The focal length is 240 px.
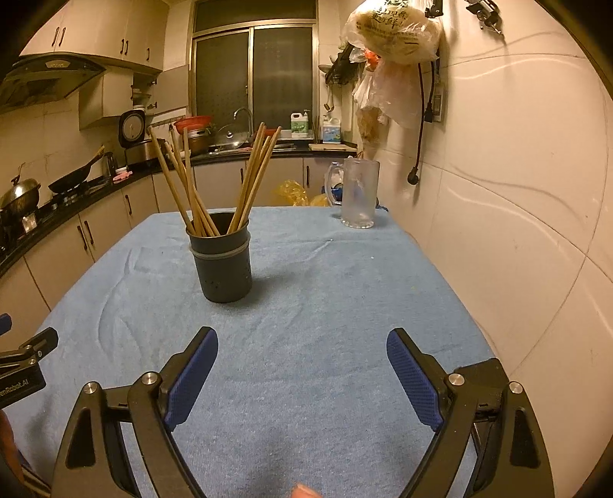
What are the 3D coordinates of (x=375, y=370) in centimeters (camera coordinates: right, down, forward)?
(7.6, 10.9, 21.7)

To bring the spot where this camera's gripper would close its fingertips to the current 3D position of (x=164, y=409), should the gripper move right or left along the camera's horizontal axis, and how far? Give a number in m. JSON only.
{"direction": "left", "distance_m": 0.046}

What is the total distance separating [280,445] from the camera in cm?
15.2

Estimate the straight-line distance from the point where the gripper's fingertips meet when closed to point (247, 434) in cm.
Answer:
12.2

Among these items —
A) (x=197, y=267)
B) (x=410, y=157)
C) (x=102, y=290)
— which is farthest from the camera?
(x=410, y=157)

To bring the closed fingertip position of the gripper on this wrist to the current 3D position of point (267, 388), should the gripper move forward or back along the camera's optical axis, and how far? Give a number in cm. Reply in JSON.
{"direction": "forward", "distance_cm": 7.2}

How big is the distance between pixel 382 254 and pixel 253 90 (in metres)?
1.993

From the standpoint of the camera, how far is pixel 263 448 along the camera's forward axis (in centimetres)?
14.9

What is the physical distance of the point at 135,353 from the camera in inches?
8.53

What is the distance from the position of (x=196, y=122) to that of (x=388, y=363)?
1966mm

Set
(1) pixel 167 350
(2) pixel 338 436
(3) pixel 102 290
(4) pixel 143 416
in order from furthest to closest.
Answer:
1. (3) pixel 102 290
2. (1) pixel 167 350
3. (2) pixel 338 436
4. (4) pixel 143 416

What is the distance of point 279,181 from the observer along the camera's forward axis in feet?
4.767

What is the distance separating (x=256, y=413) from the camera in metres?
0.177

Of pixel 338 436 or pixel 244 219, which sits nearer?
pixel 338 436

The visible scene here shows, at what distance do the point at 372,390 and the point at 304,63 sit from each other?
2.270 m

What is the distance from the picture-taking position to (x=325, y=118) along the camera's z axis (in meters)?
1.610

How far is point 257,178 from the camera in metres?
0.287

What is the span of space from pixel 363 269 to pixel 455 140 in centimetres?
41.9

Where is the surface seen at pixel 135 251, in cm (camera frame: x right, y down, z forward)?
(-36.7, -2.9, 42.4)

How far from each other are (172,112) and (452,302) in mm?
2334

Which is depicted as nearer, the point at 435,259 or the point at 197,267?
the point at 197,267

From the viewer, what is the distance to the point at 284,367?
0.224 meters

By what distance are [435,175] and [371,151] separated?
613 mm

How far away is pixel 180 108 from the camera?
1.527 m

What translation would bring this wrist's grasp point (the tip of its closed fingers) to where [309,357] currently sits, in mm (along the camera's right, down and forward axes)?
(6, 61, 106)

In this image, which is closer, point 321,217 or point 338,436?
point 338,436

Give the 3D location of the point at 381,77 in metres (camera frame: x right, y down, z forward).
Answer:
(0.239, -0.562, 0.510)
